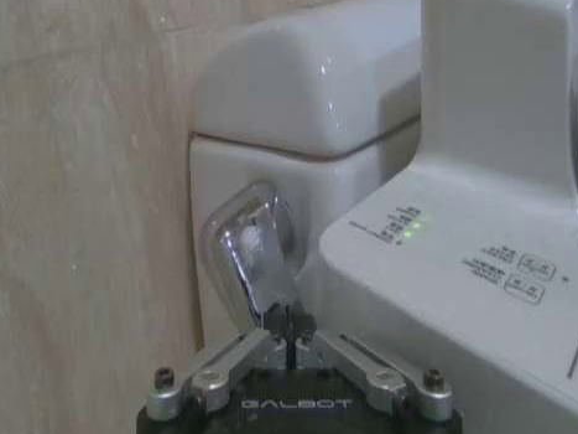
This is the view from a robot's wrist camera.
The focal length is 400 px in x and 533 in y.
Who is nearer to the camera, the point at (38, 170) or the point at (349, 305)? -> the point at (349, 305)
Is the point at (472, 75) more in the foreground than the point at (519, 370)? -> no
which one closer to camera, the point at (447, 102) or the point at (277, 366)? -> the point at (277, 366)
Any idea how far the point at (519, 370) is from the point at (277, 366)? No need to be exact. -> 0.09 m
